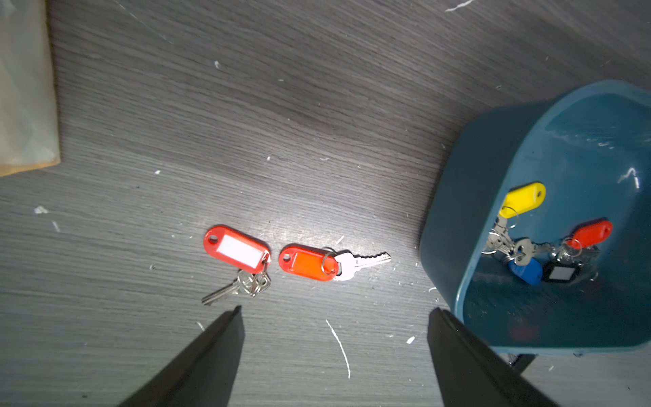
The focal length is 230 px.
Question: Is the surface at (456, 25) further away from the camera than the surface at (296, 361)? True or false?
Answer: False.

Question: Distance of the surface at (177, 343) from the lens? Answer in millimeters.
Answer: 180 mm.

Question: The surface at (446, 269): more than 300 mm from the lens or not? True or false?
Answer: False.

Question: What's the camera's distance to the surface at (596, 193)? Answer in millimeters.
Answer: 217 mm.

Question: how far away is the surface at (119, 316) from the camera in this shot
Answer in millimeters.
Answer: 164 mm.

Question: For the log: distance between the surface at (456, 25) and the surface at (596, 193)? Answer in millimeters.
Answer: 210 mm.

